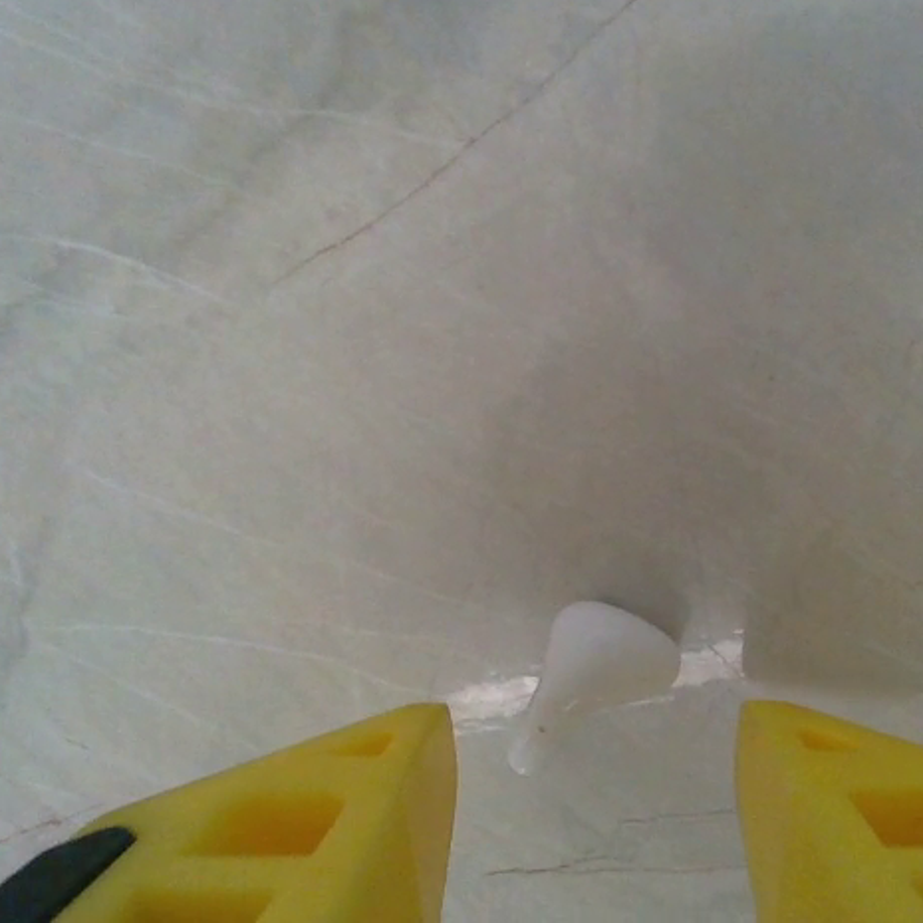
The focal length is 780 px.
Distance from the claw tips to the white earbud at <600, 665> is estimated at 12 mm.
